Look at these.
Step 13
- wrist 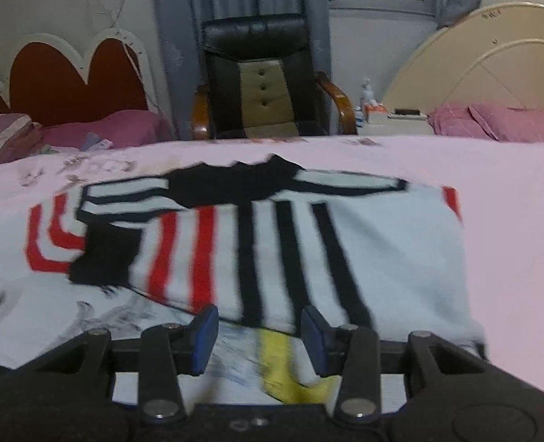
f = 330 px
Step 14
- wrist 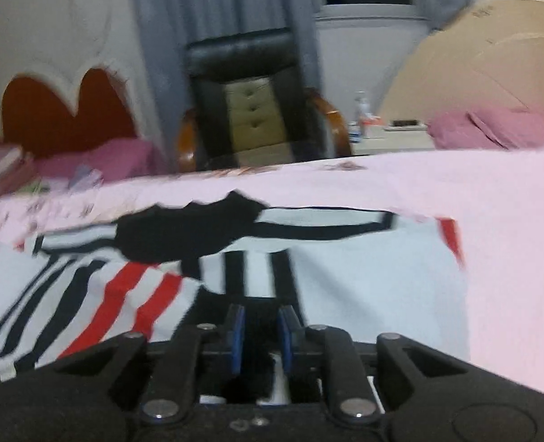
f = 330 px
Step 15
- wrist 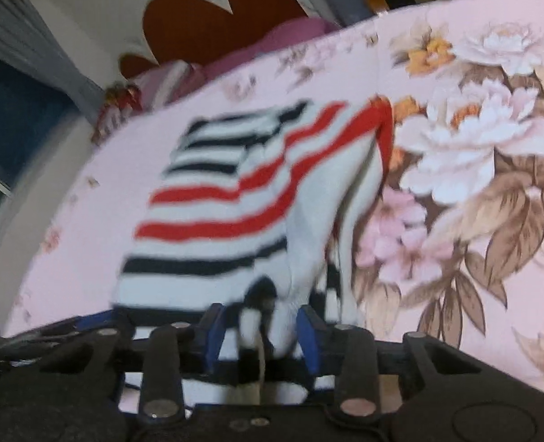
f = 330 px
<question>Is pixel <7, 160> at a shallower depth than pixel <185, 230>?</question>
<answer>no</answer>
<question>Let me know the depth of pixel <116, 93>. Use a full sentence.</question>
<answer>By my estimate, pixel <116, 93> is 64.6 inches from the camera.</answer>
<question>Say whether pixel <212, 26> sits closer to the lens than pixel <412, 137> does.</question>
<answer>no</answer>
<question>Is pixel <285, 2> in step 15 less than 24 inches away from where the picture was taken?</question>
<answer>no</answer>
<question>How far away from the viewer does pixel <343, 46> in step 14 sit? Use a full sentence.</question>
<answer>Pixel <343, 46> in step 14 lies at roughly 53.1 inches from the camera.</answer>
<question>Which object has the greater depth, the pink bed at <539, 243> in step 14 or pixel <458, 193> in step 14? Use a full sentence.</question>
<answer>Comparing the pink bed at <539, 243> in step 14 with pixel <458, 193> in step 14, the object at greater depth is pixel <458, 193> in step 14.</answer>
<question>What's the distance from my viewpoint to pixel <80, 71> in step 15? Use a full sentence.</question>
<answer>The distance between the lens and pixel <80, 71> in step 15 is 70.7 inches.</answer>
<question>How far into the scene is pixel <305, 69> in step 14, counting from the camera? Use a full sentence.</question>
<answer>In camera coordinates, pixel <305, 69> in step 14 has a depth of 49.2 inches.</answer>
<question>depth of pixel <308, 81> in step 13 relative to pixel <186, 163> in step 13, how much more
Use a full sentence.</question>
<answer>Measured from the camera, pixel <308, 81> in step 13 sits behind pixel <186, 163> in step 13 by 33.9 inches.</answer>
